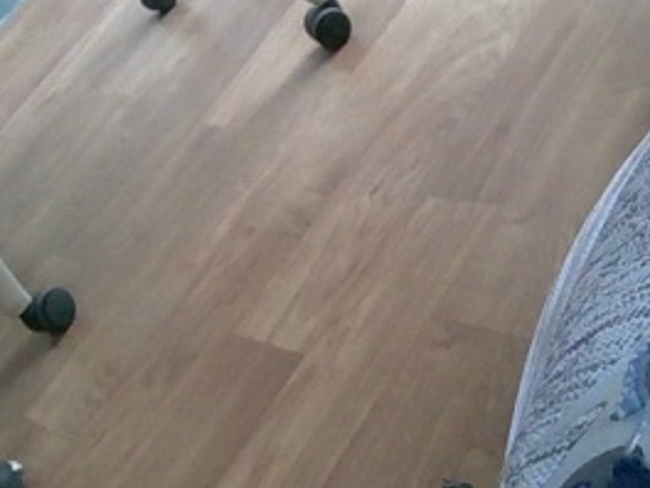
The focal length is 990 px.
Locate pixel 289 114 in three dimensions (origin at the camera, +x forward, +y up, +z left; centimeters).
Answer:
(118.6, 15.2, 4.1)

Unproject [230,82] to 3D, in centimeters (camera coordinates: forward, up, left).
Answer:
(132.4, 21.1, 12.3)

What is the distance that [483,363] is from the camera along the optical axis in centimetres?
76.9

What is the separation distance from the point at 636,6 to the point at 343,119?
0.341 metres

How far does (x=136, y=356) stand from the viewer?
105.6 cm

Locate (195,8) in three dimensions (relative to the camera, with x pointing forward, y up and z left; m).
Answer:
(1.547, 0.358, 0.196)

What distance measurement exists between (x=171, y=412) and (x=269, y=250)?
0.650ft

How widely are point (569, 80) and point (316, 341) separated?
1.125 ft

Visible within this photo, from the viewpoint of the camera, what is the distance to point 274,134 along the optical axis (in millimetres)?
1176

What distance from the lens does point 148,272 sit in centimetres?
114.3

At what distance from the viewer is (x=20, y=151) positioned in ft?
5.104

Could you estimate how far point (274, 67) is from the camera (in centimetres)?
128.1

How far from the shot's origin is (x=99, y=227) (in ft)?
4.170

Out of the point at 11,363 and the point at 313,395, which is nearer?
the point at 313,395

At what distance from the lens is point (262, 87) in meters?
1.268

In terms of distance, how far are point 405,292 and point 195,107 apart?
0.558m

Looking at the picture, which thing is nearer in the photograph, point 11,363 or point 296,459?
point 296,459

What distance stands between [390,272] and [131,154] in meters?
0.564

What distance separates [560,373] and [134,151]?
1276 millimetres

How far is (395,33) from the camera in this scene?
1166 millimetres
